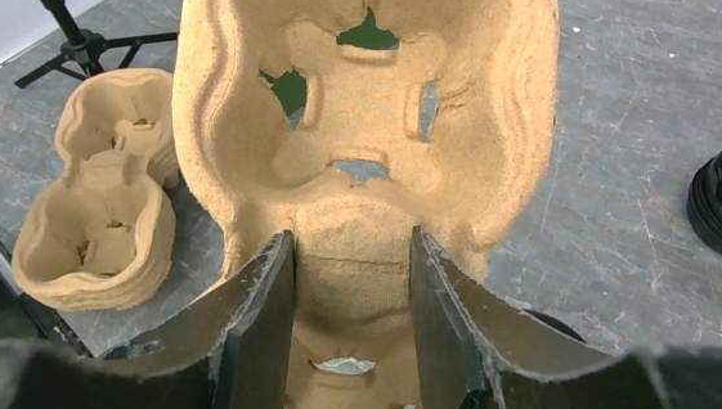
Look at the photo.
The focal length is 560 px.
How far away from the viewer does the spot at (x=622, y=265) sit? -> 17.7 inches
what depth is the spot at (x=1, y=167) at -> 21.2 inches
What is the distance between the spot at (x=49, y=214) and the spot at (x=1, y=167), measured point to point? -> 6.5 inches
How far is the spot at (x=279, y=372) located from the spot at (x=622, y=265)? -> 16.0 inches
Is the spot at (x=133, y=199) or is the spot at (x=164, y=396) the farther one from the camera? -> the spot at (x=133, y=199)
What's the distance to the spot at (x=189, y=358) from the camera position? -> 2.8 inches
